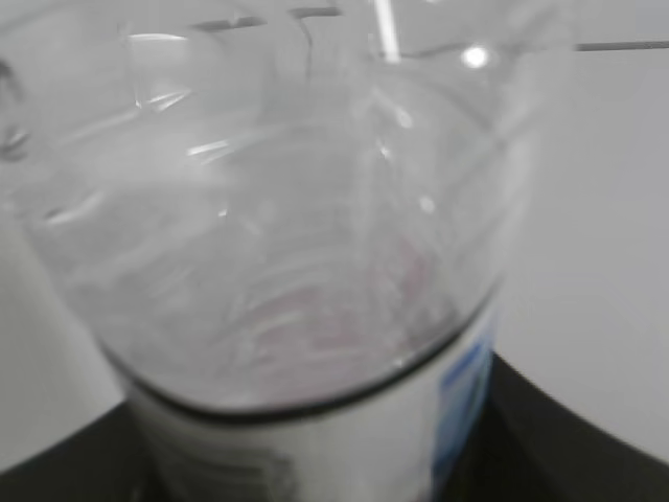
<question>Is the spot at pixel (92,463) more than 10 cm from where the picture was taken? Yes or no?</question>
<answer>No.</answer>
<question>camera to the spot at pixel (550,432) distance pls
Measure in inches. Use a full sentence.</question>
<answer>Relative to the camera, the spot at pixel (550,432) sits at a depth of 2.8 in.</answer>
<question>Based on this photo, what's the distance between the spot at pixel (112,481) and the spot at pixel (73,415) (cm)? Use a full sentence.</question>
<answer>A string stretched from the spot at pixel (112,481) to the spot at pixel (73,415) would measure 14.8 cm.</answer>
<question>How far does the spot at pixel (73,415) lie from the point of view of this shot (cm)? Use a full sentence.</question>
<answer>Along the camera's viewing axis, the spot at pixel (73,415) is 18.6 cm out.</answer>
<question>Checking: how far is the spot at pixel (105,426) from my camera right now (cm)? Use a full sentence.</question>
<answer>The camera is separated from the spot at pixel (105,426) by 7.4 cm.</answer>
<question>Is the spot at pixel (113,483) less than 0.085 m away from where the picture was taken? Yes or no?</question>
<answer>Yes.</answer>
